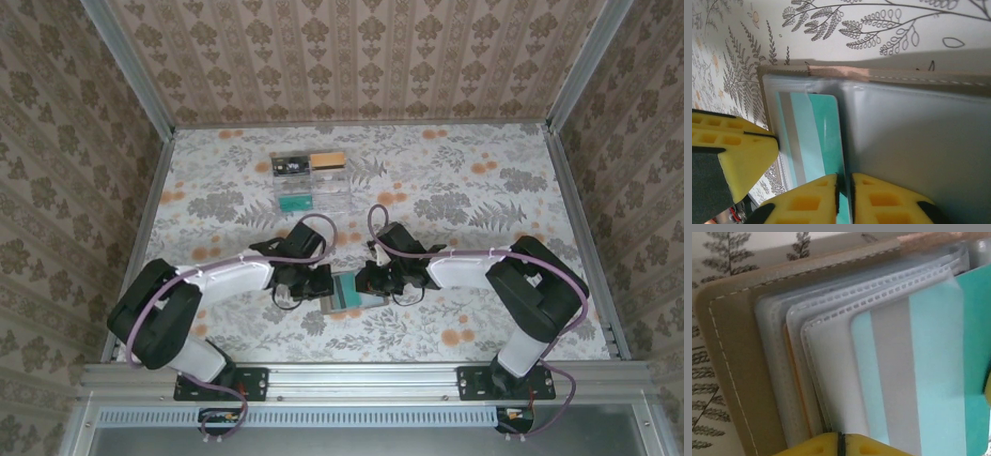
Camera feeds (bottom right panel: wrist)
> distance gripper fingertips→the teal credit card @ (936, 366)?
Around 3.9 centimetres.
